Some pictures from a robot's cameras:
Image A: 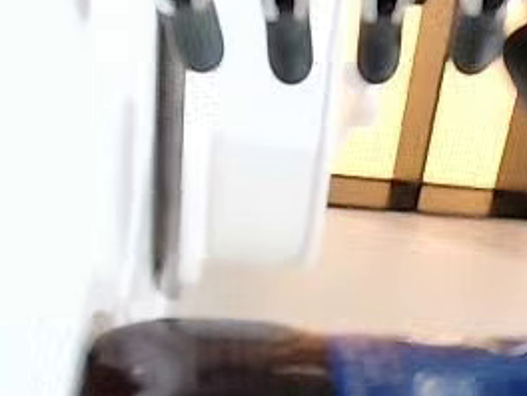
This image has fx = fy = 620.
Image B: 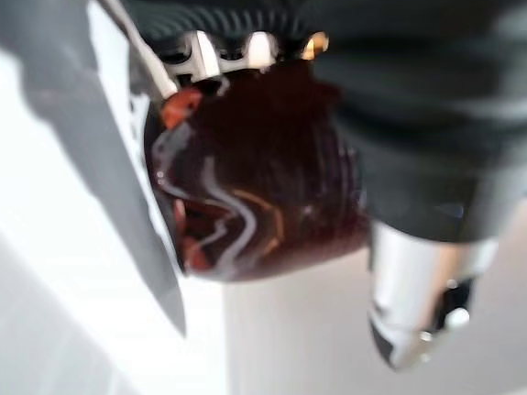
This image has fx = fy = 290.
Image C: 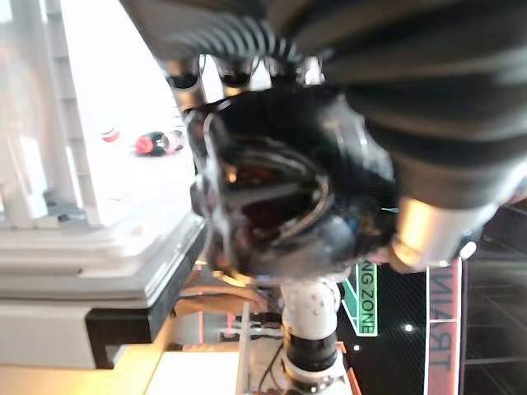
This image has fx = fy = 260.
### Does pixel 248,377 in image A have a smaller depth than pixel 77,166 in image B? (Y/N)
N

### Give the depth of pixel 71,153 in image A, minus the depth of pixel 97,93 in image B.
3.4 in

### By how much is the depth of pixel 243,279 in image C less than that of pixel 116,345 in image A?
3.8 in

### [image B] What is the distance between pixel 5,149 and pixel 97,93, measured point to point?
1.5 in

